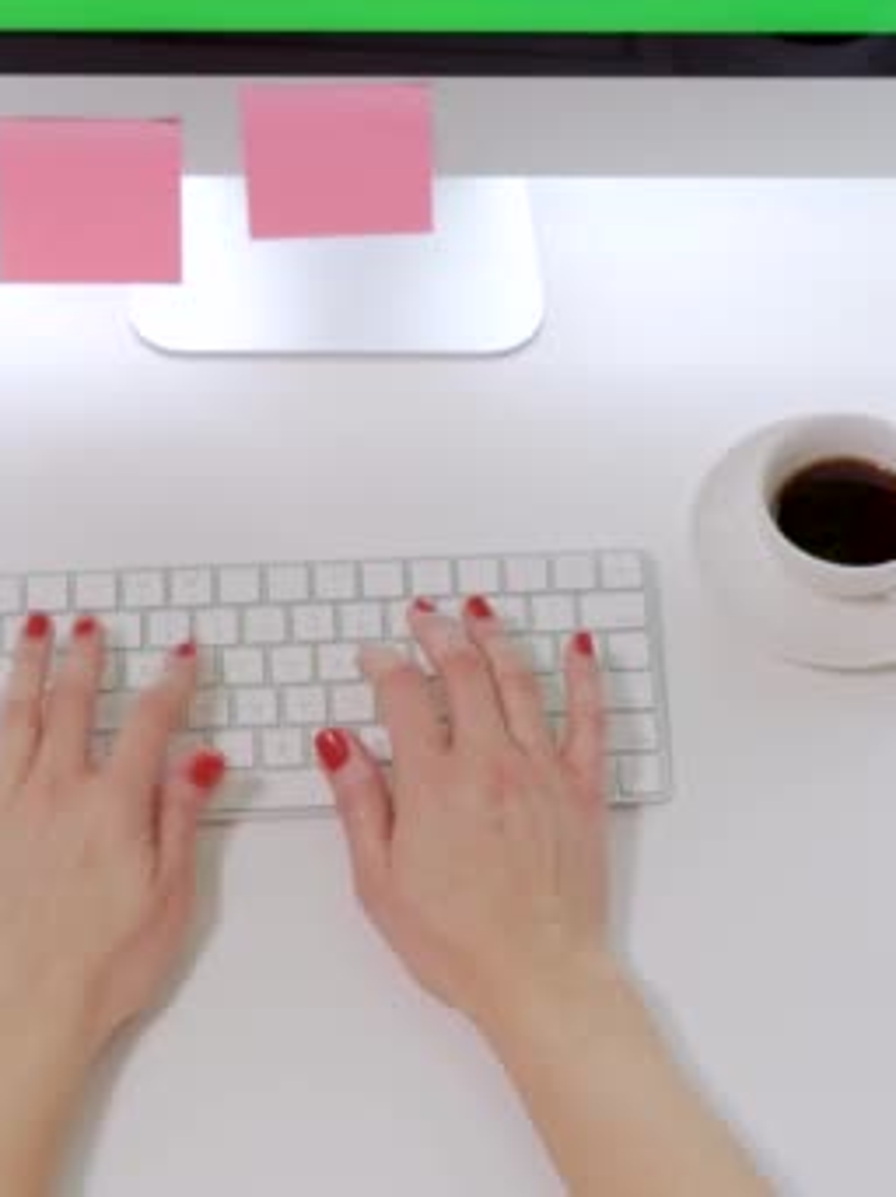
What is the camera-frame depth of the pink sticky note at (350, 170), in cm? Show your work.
Opposite edges: (241, 160), (433, 160)
Real span across the view ≈ 7.8 cm
Span in pixels = 433 - 241 = 192 px
Focal length ≈ 1600 px
Distance from the camera = focal length * real span / span in pixels = 1600 * 7.8 / 192 = 65.0 cm
